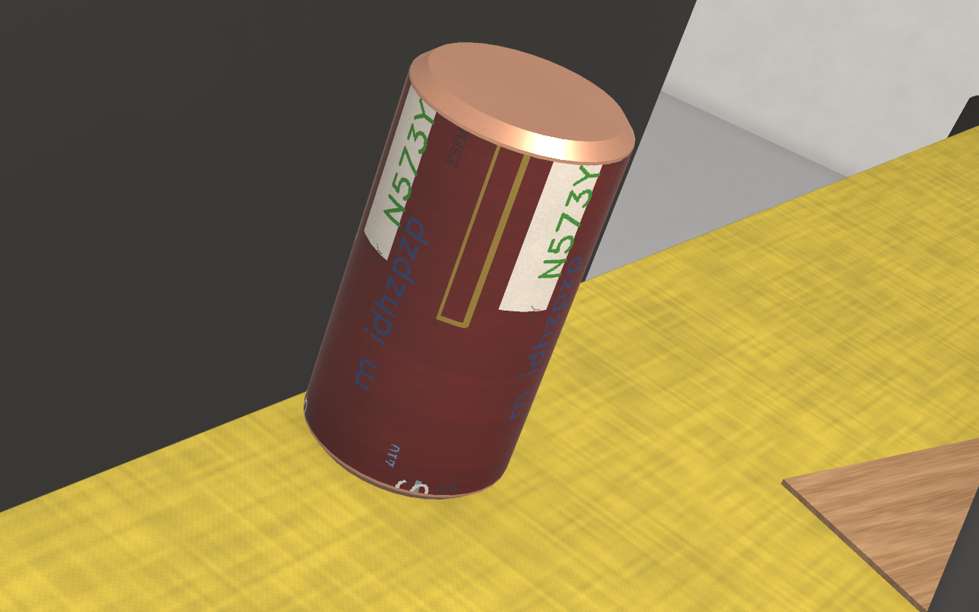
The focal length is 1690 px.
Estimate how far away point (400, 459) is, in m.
0.487
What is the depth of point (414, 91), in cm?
45.4
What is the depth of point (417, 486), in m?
0.492
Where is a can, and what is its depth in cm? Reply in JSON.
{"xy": [464, 268], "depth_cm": 45.7}
